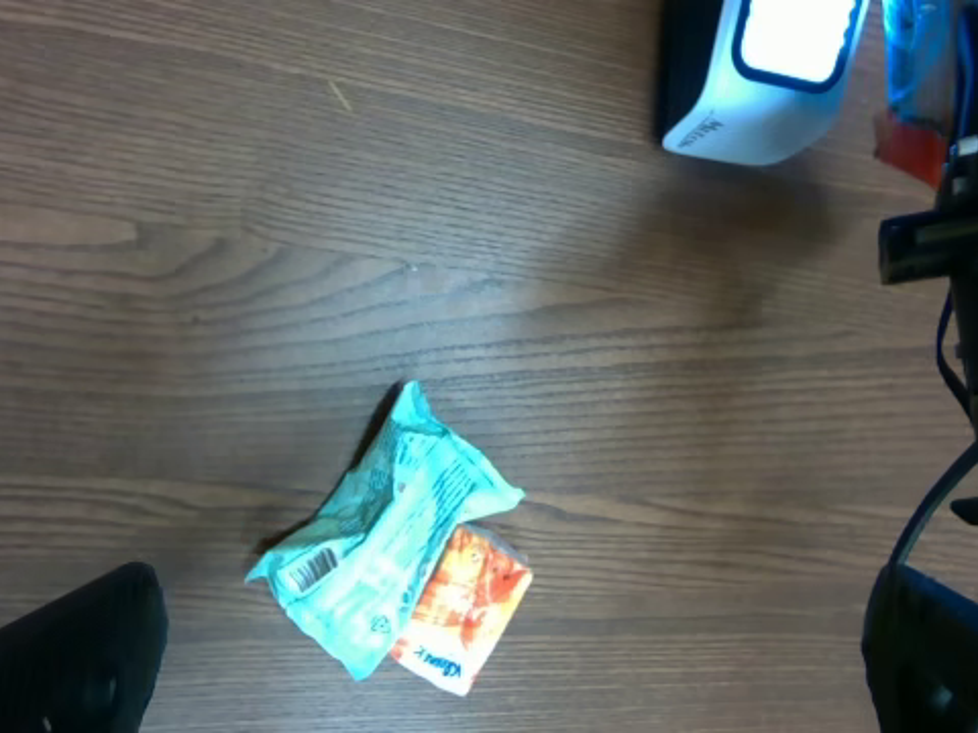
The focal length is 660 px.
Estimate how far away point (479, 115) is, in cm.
36.9
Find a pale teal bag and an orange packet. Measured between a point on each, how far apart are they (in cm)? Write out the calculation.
Pale teal bag: at (349, 569), depth ≈ 32.0 cm
Orange packet: at (481, 581), depth ≈ 34.1 cm
Gap across the image ≈ 6.5 cm
Depth gap = 34.1 - 32.0 = 2.1 cm
Total distance = √(gap across the image² + depth gap²) = √(6.5² + 2.1²) = 6.8 cm
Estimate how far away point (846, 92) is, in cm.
45.0
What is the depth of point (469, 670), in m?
0.344
